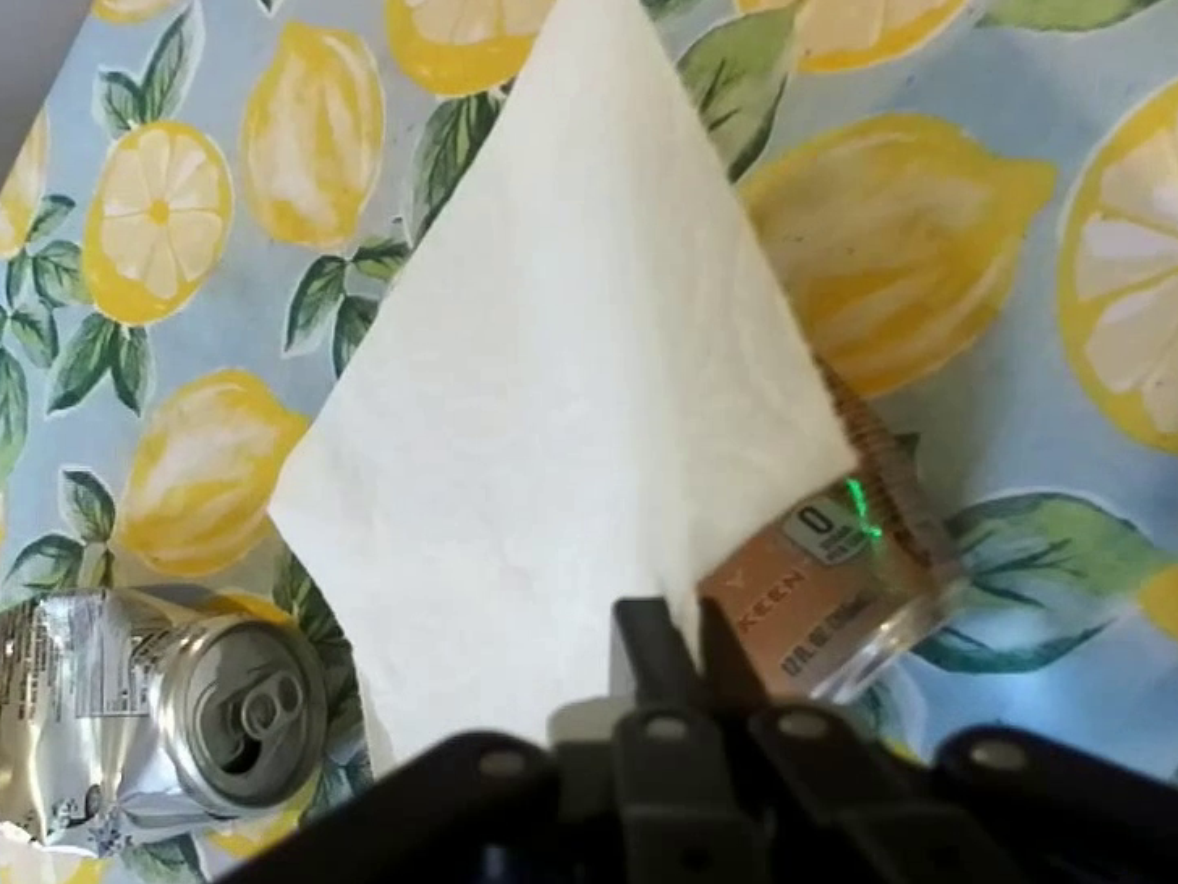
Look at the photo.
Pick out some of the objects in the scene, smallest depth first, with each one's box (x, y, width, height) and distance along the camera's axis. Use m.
brown aluminum can: [699, 364, 265, 339]; 0.218 m
round metal lid: [157, 618, 171, 196]; 0.330 m

